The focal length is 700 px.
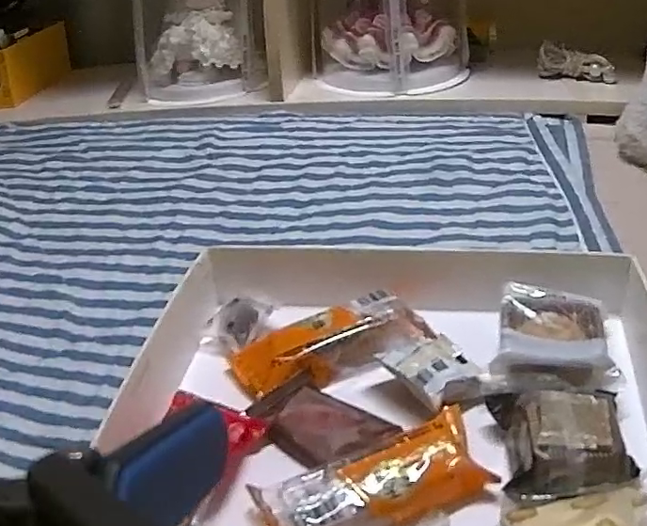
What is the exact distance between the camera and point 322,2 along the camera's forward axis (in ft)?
2.736

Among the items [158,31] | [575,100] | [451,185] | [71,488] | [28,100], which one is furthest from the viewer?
[28,100]

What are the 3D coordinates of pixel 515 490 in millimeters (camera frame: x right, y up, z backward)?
(95, -118, -335)

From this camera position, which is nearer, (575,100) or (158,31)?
(575,100)

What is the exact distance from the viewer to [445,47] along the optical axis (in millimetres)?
805

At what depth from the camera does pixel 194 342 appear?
0.488 meters

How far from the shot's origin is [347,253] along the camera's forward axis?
49.9cm

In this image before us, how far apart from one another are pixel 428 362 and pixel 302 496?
4.85 inches

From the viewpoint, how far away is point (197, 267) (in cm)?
50.2

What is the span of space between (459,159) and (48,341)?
0.410 meters

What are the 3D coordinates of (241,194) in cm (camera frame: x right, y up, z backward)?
(-7.8, 6.4, -65.7)

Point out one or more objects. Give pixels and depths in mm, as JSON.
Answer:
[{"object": "striped blanket", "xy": [78, 215], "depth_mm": 646}]

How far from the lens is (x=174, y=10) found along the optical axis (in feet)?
2.705

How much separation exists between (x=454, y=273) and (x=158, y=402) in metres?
0.222

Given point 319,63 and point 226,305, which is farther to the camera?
point 319,63

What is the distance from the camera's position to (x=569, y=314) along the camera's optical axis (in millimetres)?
430

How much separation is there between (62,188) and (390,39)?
0.402 metres

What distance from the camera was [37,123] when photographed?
2.843 feet
